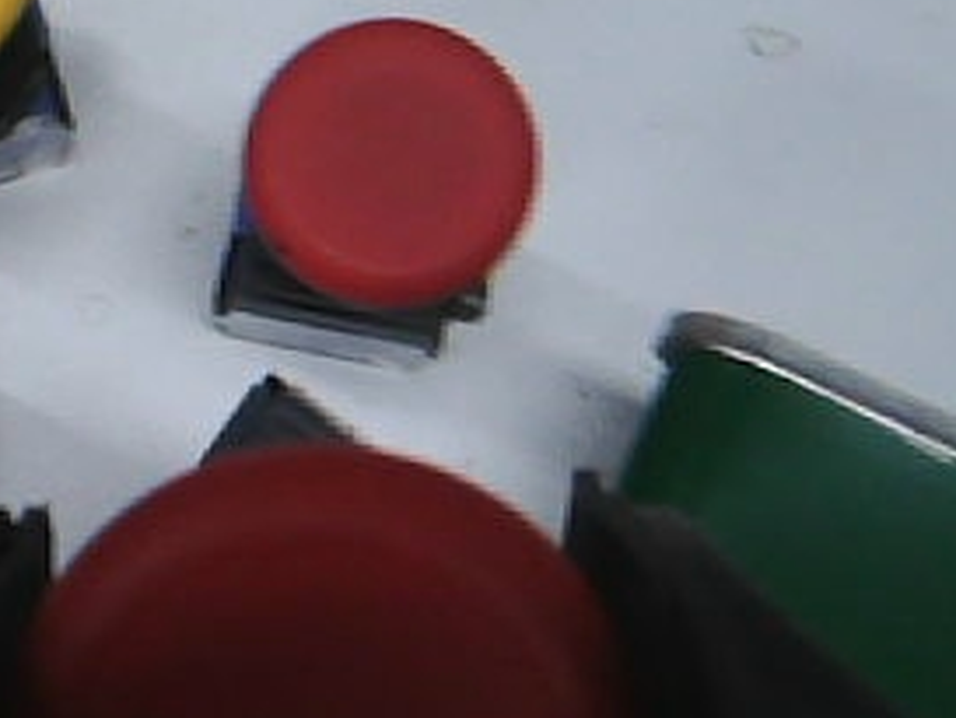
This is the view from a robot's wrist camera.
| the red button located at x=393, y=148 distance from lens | 21.8 cm |
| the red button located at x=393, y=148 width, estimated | 3.7 cm |
